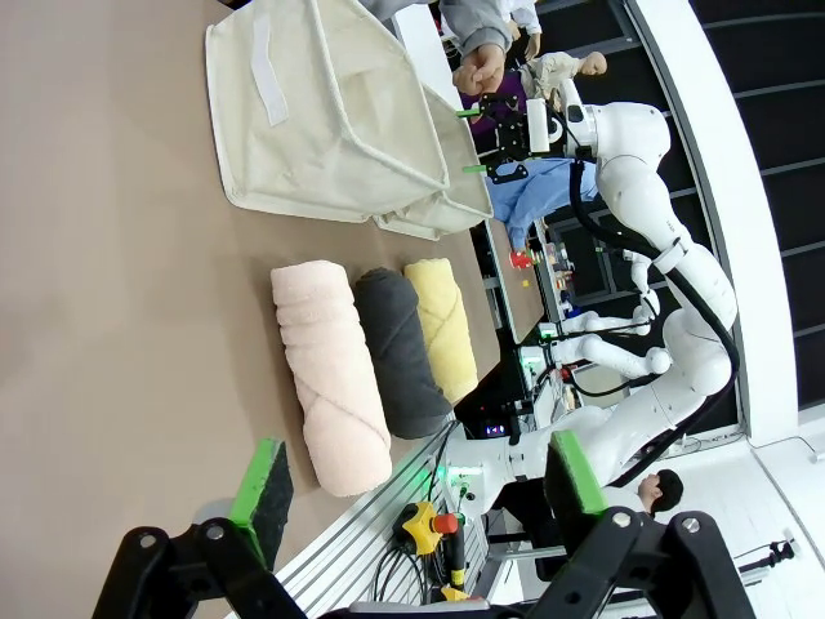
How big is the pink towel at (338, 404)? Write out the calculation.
Physical size ≈ 21.2 cm
Edges: (304, 263), (360, 492)
Size in the image = √((360 - 304)² + (492 - 263)²) = 236 px
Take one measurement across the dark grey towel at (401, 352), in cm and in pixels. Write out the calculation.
Physical size ≈ 20.6 cm
Edges: (379, 268), (424, 435)
Size in the image = √((424 - 379)² + (435 - 268)²) = 173 px
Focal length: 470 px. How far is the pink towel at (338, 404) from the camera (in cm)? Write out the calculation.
Depth = focal length × physical size / size in the image = 470 × 21.2 / 236 = 42.2 cm
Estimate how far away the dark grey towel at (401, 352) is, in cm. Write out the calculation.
Depth = focal length × physical size / size in the image = 470 × 20.6 / 173 = 56.0 cm
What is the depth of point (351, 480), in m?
0.400
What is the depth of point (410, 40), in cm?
119.6
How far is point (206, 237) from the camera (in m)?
0.368
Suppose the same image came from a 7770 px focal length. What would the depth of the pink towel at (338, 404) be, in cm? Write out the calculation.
Depth = focal length × physical size / size in the image = 7770 × 21.2 / 236 = 698.0 cm
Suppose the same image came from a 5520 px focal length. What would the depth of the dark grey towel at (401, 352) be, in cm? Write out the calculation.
Depth = focal length × physical size / size in the image = 5520 × 20.6 / 173 = 657.3 cm
